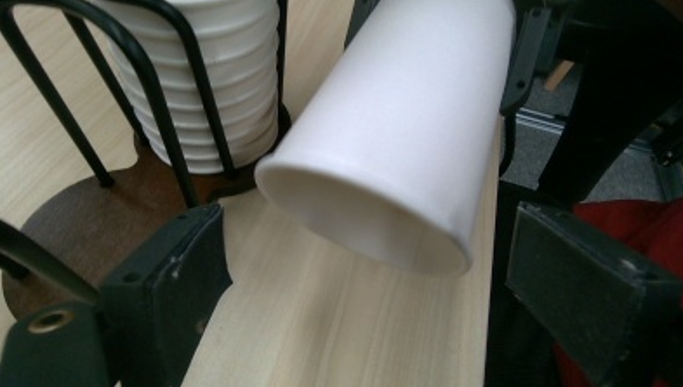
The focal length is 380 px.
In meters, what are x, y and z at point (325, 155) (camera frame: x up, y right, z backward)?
(0.011, -0.004, -0.106)

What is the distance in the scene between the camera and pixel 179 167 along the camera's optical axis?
177 mm

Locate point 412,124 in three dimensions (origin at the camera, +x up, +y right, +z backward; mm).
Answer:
(21, 21, -113)

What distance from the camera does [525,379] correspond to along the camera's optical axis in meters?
0.259

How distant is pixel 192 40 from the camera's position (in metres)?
0.157

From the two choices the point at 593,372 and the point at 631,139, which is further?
the point at 631,139

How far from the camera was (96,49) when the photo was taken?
18.9 cm

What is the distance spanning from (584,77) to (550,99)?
1.105m

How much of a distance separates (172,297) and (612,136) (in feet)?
1.616

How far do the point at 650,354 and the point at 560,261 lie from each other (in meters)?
0.021

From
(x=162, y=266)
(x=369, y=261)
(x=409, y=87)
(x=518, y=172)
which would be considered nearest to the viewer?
(x=162, y=266)

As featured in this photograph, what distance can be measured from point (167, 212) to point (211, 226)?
0.485ft

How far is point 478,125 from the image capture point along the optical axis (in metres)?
0.126

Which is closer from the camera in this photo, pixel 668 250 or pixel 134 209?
pixel 134 209

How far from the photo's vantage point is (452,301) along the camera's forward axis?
226 mm

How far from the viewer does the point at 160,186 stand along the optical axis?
0.756ft

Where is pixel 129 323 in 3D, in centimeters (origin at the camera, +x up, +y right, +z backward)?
(-2.3, -3.7, -6.4)

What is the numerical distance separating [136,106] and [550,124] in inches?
53.66

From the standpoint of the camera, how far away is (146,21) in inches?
6.10

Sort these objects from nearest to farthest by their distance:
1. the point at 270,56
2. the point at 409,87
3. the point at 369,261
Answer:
the point at 409,87
the point at 270,56
the point at 369,261

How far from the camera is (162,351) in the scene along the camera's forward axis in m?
0.066

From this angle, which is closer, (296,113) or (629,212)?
(296,113)

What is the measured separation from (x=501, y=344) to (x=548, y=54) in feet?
0.671
